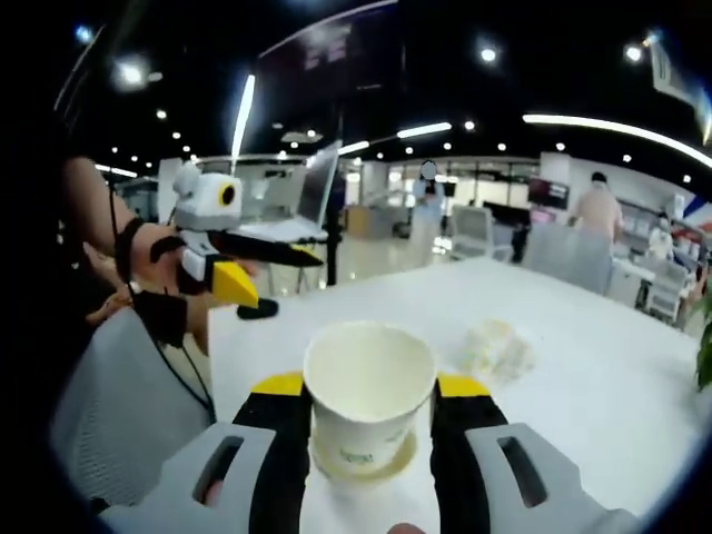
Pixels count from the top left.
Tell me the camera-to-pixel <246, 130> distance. 399 cm
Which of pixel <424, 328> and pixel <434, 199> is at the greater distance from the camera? pixel <434, 199>
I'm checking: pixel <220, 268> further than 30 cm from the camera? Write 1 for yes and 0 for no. 0
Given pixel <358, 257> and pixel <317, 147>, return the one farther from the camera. pixel <317, 147>
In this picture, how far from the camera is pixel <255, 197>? 560 cm
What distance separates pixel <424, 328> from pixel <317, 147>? 639 cm
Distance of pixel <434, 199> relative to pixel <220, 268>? 311 cm
